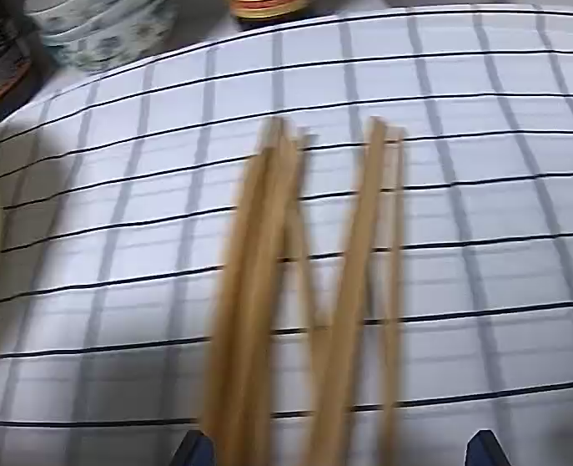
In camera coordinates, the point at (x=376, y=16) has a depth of 0.344 m.
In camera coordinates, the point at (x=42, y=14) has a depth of 0.331 m.
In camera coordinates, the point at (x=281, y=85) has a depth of 0.336 m.
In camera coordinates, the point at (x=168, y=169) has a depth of 0.312 m.
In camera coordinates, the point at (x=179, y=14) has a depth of 0.445 m.
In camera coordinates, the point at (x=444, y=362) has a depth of 0.202 m.
